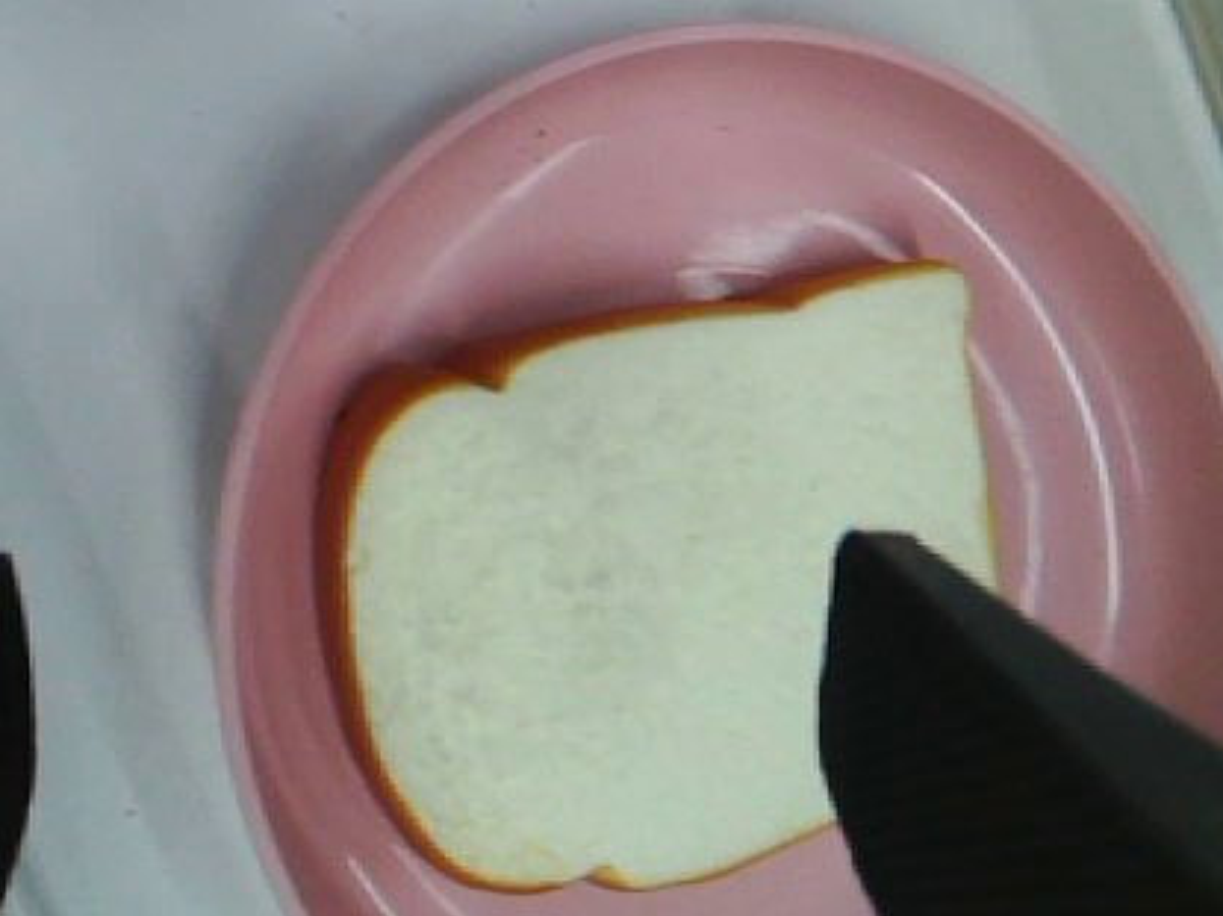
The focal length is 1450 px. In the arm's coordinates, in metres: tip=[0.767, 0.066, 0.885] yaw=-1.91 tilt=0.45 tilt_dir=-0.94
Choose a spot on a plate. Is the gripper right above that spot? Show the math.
Plate: at (679, 163)
Where the gripper would land: (177, 437)
Error right in the image ~ 0.096 m
Error up in the image ~ 0.053 m
Image right, in the arm's axes = (cos(yaw), sin(yaw)) = (cos(-1.91), sin(-1.91)) = (-0.333, -0.943)
Image up, in the arm's axes = (-sin(yaw), cos(yaw)) = (0.943, -0.333)
Move = error right * image right + error up * image up = 0.096 * (-0.333, -0.943) + 0.053 * (0.943, -0.333) = (0.018, -0.108) m
Goal = tip + move = (0.767, 0.066) + (0.018, -0.108) = (0.785, -0.042) m
Length of the move = sqrt(0.018**2 + (-0.108)**2) = 0.109 m
Lined up (within 0.02 m)? 0.109 >= 0.02, so no
